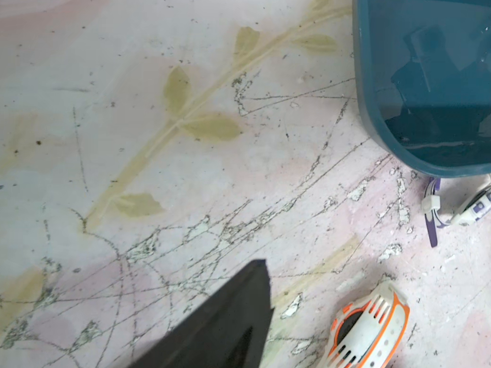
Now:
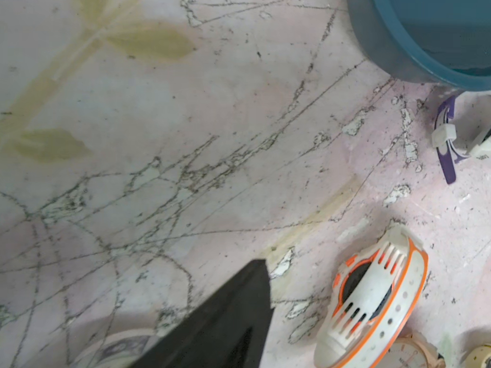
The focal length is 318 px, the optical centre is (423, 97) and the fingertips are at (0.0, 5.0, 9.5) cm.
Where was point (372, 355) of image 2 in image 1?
out of view
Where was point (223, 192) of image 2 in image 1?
[252, 244]
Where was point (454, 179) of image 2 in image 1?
[438, 242]
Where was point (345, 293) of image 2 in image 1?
[339, 336]
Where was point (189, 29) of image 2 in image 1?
[238, 117]
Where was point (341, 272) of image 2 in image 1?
[338, 317]
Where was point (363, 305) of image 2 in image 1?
[354, 348]
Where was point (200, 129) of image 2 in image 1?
[239, 193]
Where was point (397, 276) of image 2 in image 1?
[382, 325]
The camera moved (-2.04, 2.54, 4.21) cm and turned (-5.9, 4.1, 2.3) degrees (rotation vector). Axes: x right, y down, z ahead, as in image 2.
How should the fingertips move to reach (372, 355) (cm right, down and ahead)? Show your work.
Same point in image 1: out of view, so can't triangulate
Estimated depth ≈ 13.5 cm
Right of the camera ≈ -2.2 cm
Down from the camera ≈ 10.3 cm
From the fingertips = (right, down, depth) - fingertips = (-2.2, 10.3, 13.5) - (0.0, 5.0, 9.5) = (-2.2, 5.3, 4.0) cm
Between the fingers? no
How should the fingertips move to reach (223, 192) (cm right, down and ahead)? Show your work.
Same point in image 1: (252, 244)
Lens distortion: small, but non-square pixels can throw off triangulation
Estimated depth ≈ 14.3 cm
Right of the camera ≈ -9.0 cm
Down from the camera ≈ 4.0 cm
From the fingertips = (right, down, depth) - fingertips = (-9.0, 4.0, 14.3) - (0.0, 5.0, 9.5) = (-9.0, -1.0, 4.8) cm
Between the fingers? no
